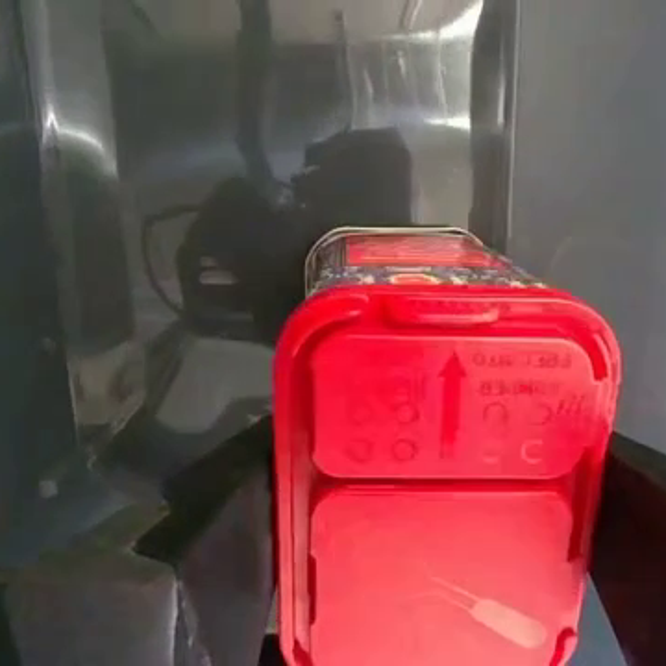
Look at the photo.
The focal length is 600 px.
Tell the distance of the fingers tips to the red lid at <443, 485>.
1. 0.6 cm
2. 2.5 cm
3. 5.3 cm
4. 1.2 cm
2
